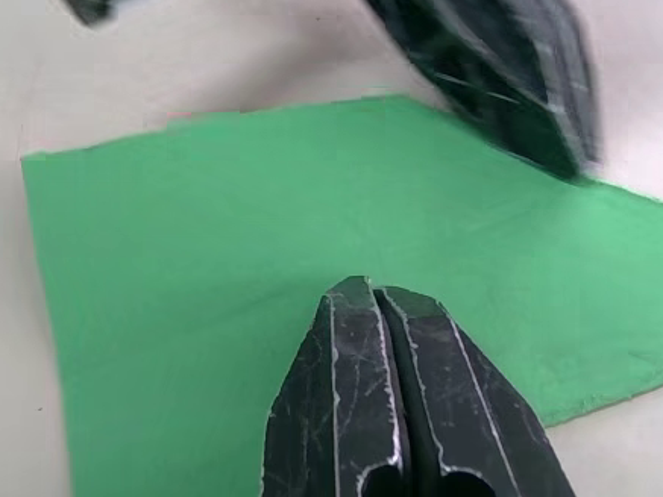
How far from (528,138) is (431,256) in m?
0.030

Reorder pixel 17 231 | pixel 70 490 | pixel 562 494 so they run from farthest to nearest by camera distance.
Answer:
pixel 17 231 → pixel 70 490 → pixel 562 494

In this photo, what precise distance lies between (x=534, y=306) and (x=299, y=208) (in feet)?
0.162

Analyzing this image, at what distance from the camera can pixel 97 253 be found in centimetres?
11.6

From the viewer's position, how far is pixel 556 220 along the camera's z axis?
0.119m

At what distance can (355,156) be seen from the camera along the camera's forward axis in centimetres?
12.8

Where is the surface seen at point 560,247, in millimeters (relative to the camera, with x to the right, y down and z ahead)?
(44, 0, 115)

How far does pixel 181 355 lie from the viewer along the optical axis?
4.14 inches

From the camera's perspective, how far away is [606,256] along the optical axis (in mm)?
112

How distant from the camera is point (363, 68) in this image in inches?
5.61

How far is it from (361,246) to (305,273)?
0.49 inches

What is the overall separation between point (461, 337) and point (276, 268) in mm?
48

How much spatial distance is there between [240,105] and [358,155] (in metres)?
0.032

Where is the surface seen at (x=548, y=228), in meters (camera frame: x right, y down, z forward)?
(0.043, -0.004, 0.118)

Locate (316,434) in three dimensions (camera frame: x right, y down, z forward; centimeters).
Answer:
(-0.2, 1.9, 6.2)

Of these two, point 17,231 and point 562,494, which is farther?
point 17,231

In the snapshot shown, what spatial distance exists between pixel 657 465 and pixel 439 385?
0.051m

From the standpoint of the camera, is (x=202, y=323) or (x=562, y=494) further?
(x=202, y=323)

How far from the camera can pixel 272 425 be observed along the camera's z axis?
2.64 inches

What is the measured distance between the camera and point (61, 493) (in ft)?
0.305

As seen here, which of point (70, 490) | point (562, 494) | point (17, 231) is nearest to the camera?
point (562, 494)

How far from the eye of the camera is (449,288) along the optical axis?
0.111 metres

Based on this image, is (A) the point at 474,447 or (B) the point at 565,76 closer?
(A) the point at 474,447
